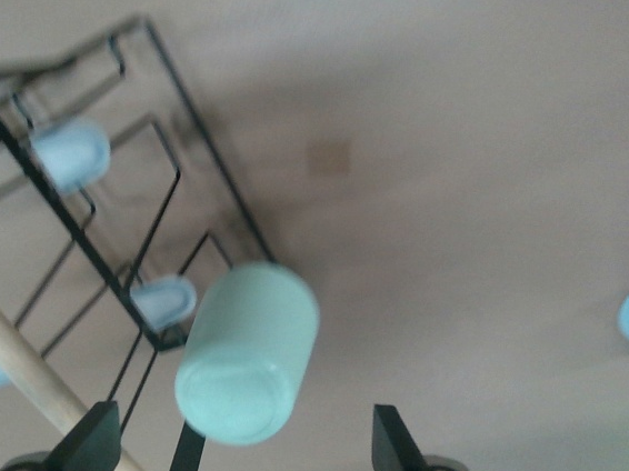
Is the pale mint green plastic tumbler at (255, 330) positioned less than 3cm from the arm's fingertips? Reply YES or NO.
NO
